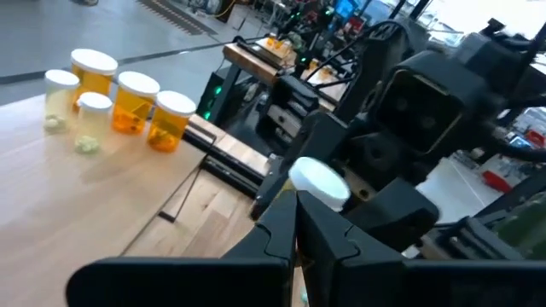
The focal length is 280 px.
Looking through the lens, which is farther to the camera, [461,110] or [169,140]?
[169,140]

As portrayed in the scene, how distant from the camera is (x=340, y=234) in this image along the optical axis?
0.07 meters

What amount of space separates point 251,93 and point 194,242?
81.86 inches

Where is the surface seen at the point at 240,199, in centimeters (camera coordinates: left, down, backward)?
(7.2, 9.1, -57.4)

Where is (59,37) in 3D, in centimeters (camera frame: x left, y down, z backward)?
(183.9, -101.3, -232.9)

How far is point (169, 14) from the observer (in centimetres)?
434.1

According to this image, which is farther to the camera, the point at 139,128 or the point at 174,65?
the point at 174,65

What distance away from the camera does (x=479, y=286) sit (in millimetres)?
36

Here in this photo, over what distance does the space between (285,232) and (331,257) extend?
0.01 m

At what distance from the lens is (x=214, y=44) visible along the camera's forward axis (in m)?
4.23

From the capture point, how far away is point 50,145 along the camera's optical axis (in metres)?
0.27

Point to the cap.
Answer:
[320,184]

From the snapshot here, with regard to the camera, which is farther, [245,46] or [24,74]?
[24,74]

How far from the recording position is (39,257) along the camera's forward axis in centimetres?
19.5

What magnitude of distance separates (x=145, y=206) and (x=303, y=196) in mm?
223

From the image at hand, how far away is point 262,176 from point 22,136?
439 mm

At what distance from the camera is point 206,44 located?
13.242ft

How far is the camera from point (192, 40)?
389.9cm
